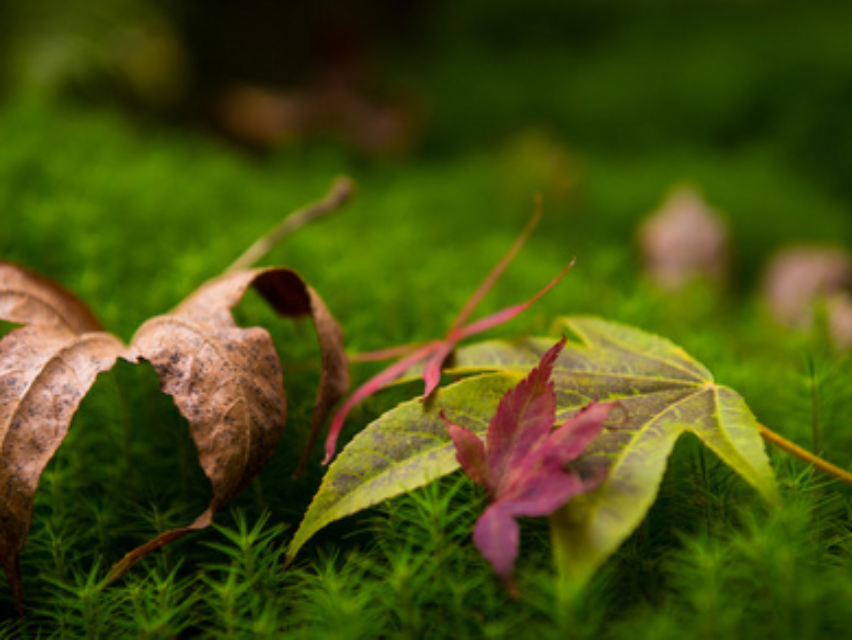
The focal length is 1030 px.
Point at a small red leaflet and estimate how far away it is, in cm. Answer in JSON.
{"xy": [443, 345], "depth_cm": 20.5}
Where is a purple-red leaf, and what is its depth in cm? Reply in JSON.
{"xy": [524, 461], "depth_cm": 15.8}
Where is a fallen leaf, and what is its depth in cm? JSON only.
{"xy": [577, 382], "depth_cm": 18.1}
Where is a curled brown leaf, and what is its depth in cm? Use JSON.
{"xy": [22, 426], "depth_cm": 16.9}
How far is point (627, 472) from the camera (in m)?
0.156
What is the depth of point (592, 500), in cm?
15.2
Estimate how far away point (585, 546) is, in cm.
14.7
